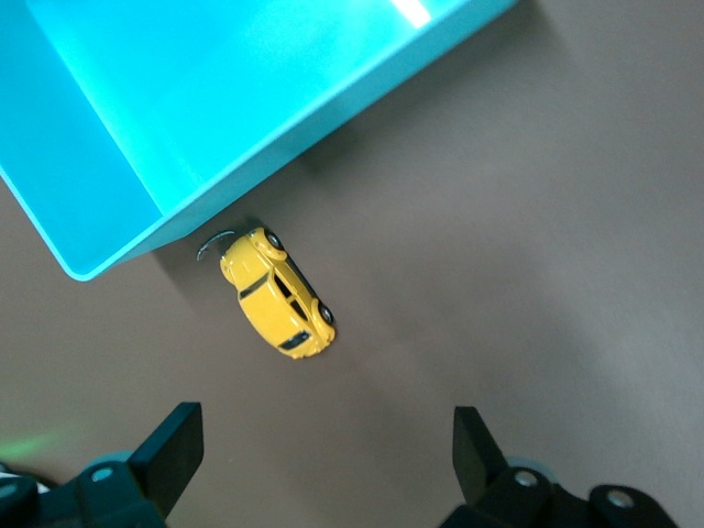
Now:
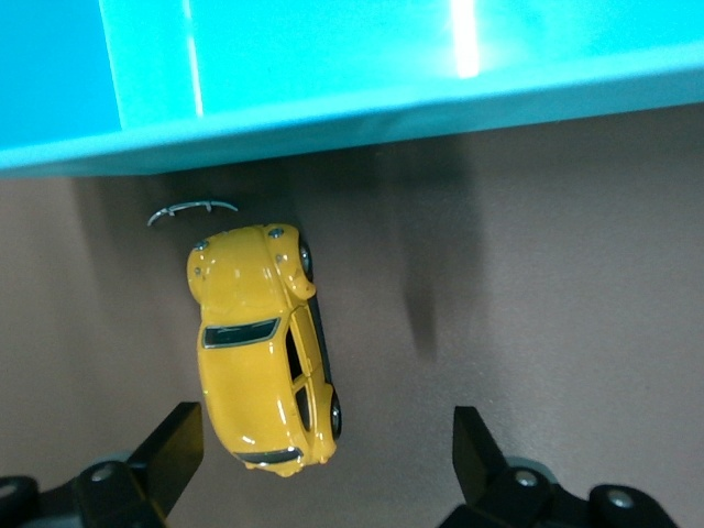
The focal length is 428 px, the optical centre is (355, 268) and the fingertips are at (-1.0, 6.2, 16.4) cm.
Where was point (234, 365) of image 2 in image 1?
[256, 301]
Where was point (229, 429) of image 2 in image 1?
[269, 333]
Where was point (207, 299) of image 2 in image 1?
[235, 279]
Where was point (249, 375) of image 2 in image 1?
[264, 303]
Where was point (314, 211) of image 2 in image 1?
[268, 215]
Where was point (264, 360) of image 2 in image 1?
[268, 292]
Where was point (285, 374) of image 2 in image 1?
[280, 295]
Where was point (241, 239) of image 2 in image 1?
[238, 244]
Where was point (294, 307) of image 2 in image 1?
[274, 264]
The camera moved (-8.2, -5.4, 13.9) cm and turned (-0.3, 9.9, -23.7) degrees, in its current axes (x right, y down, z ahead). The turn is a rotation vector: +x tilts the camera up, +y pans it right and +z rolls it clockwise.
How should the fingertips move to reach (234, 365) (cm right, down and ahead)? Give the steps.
In image 1: (256, 301)
Lens distortion: small
Without the rotation = (256, 301) rotated by (0.3, -9.9, 23.7) degrees = (171, 240)
Shift in y = 240 - 365 = -125 px
Pixels from centre = 240 - 268 = -28 px
Depth = (focal length * move down - pixels from centre * move ahead) / shift = (428 * (-5.4) - (-28) * 13.9) / (-125) = (-2311.2 - (-389.2)) / (-125) = -1922 / (-125) = 15.4 cm
Right of the camera = (x - centre x) * depth / focal length = (234 - 355) * 15.4 / 428 = -4.4 cm
Down from the camera = (y - centre y) * depth / focal length = (365 - 268) * 15.4 / 428 = 3.5 cm
From the fingertips = (right, down, depth) - fingertips = (-4.4, 3.5, 15.4) - (-1.0, 6.2, 16.4) = (-3.4, -2.7, -1.0) cm
Between the fingers? no
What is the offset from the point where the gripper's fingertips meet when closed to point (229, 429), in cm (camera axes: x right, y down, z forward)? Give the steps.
In image 1: (269, 333)
Lens distortion: small
Without the rotation = (269, 333) rotated by (0.3, -9.9, 23.7) degrees = (171, 276)
Shift in y = 276 - 429 = -153 px
Pixels from centre = 276 - 268 = 8 px
Depth = (focal length * move down - pixels from centre * move ahead) / shift = (428 * (-5.4) - 8 * 13.9) / (-153) = (-2311.2 - 111.2) / (-153) = -2422.4 / (-153) = 15.8 cm
Right of the camera = (x - centre x) * depth / focal length = (229 - 355) * 15.8 / 428 = -4.7 cm
Down from the camera = (y - centre y) * depth / focal length = (429 - 268) * 15.8 / 428 = 5.9 cm
From the fingertips = (right, down, depth) - fingertips = (-4.7, 5.9, 15.8) - (-1.0, 6.2, 16.4) = (-3.7, -0.3, -0.6) cm
Between the fingers? maybe
